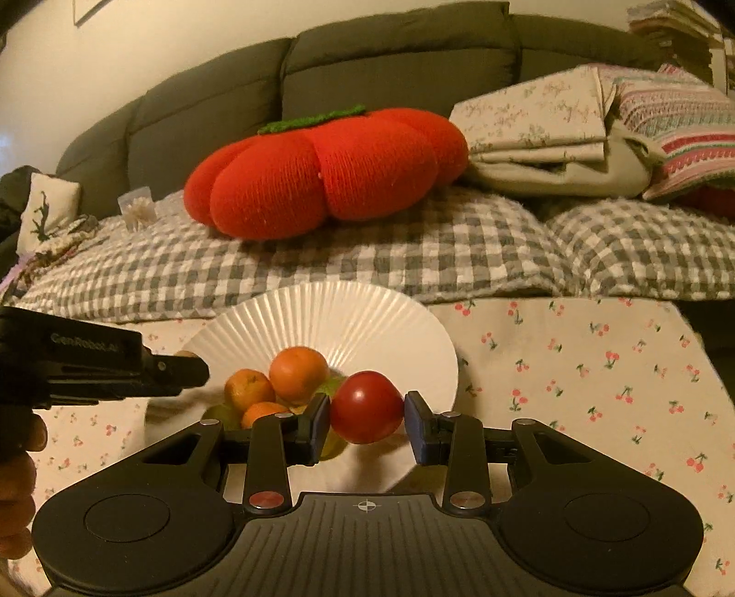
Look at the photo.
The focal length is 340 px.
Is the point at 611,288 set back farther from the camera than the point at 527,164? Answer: No
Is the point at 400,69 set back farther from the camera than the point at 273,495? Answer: Yes
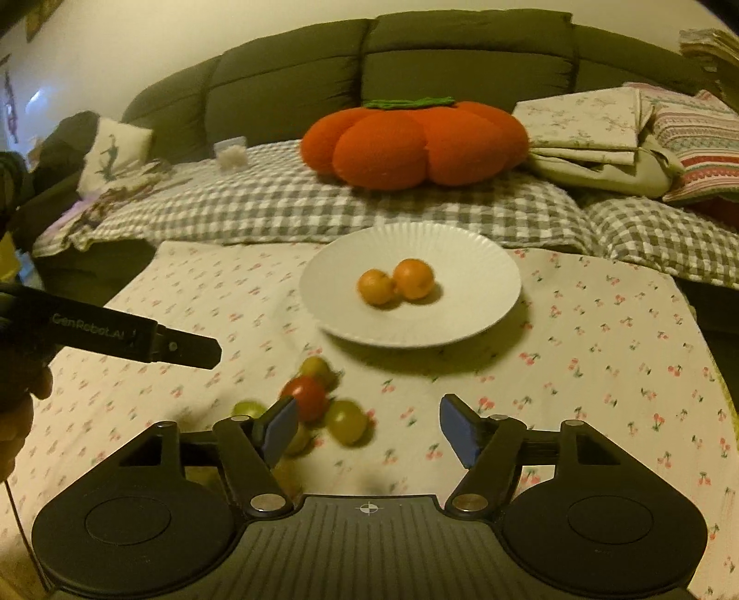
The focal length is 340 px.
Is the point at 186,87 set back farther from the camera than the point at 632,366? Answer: Yes
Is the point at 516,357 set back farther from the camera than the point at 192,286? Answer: No
